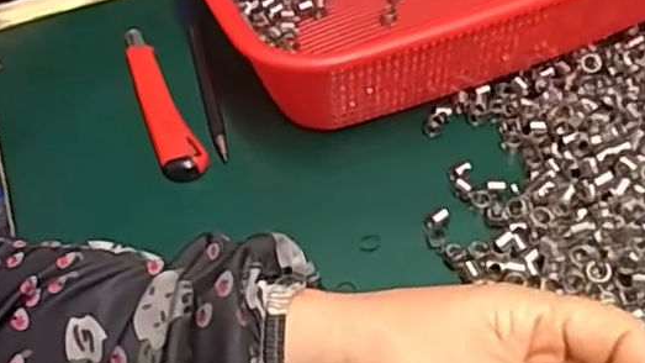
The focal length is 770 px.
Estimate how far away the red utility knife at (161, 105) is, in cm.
45.8
